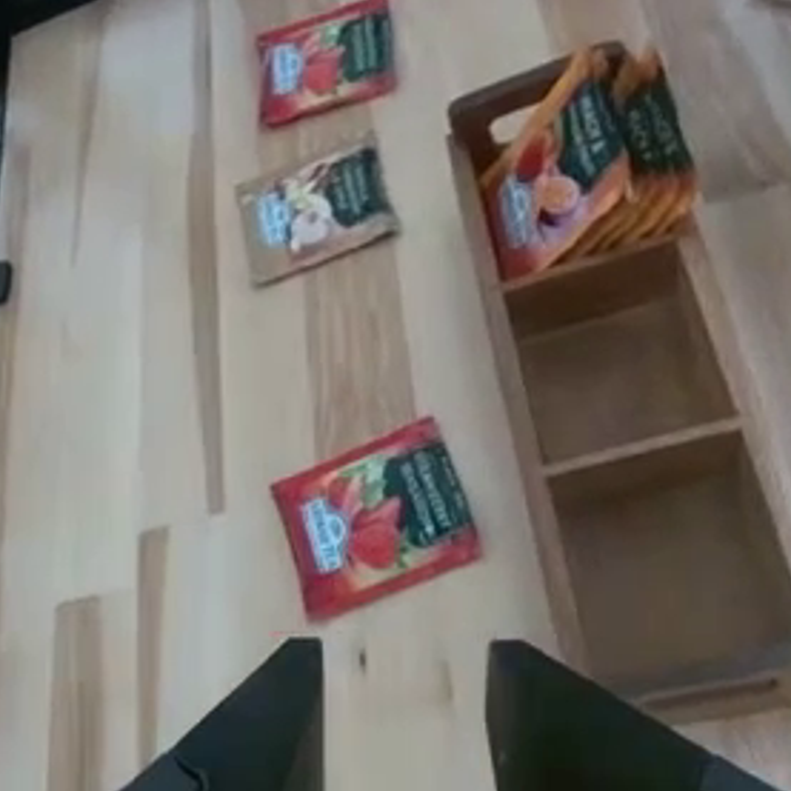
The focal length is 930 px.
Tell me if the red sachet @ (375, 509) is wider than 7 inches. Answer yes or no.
No
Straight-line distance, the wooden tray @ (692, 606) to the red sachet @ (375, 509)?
Roughly 4.9 inches.
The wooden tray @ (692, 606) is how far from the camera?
About 12.5 inches.
